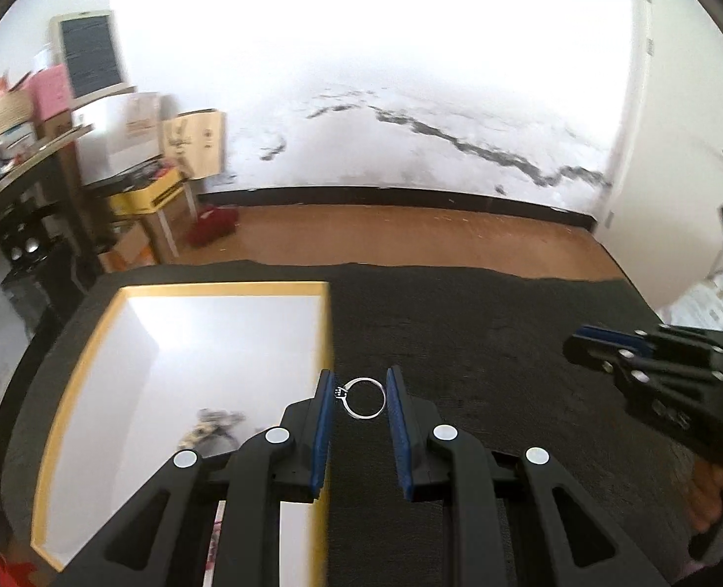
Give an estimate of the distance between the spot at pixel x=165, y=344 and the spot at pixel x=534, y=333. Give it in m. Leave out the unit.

0.501

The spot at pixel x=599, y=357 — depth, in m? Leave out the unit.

0.136

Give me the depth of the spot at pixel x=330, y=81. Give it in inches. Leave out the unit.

44.9

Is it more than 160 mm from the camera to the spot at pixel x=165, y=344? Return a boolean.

true

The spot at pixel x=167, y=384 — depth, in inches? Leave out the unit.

11.5

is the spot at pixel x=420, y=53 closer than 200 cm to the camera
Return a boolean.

true

